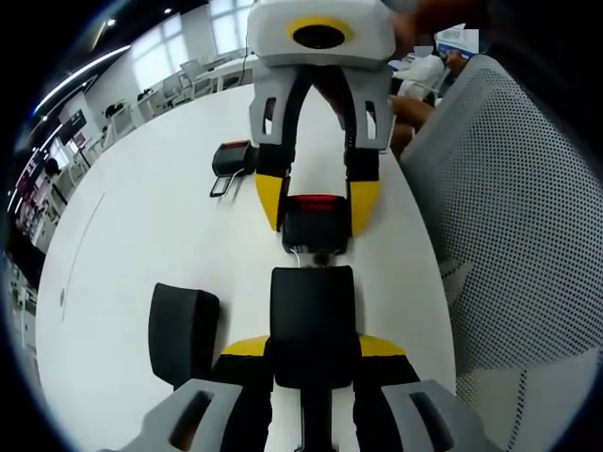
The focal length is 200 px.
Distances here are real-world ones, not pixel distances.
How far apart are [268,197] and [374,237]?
9.4 cm

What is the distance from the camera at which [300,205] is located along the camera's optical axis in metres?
0.158

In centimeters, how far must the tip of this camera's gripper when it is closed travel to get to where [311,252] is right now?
6.1

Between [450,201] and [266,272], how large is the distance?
19.2 cm

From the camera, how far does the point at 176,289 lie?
116 mm

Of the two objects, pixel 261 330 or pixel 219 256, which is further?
pixel 219 256

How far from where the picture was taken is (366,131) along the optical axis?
0.388 ft

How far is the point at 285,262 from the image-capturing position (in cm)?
15.7

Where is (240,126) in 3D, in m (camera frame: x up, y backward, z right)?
(0.184, -0.277, -0.113)

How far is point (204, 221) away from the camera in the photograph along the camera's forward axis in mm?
181

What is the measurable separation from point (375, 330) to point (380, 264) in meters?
0.053

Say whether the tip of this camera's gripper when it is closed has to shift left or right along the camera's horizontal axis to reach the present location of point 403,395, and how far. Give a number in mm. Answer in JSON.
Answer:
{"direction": "right", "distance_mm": 28}

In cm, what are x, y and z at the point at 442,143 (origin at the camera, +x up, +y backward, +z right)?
(10.7, -17.0, 14.9)

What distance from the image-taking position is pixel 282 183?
146mm

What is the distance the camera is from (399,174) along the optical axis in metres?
0.205

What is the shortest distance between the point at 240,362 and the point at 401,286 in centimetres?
12.6

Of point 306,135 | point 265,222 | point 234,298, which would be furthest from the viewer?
point 306,135

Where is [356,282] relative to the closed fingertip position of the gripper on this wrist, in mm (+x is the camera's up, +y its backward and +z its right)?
(25, -32, 32)

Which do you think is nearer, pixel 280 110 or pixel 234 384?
pixel 234 384

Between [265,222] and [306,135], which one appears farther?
[306,135]

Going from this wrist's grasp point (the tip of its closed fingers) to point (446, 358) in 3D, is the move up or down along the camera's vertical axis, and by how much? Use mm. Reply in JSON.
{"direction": "down", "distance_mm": 35}

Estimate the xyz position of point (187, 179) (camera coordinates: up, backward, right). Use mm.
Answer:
(78, -218, -160)

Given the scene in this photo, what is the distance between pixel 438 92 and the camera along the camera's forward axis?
114.5cm

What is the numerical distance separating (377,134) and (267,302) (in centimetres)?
14.4

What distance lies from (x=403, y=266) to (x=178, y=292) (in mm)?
174

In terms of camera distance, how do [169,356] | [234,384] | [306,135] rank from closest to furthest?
[234,384] < [169,356] < [306,135]

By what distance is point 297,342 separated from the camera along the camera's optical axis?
98 millimetres
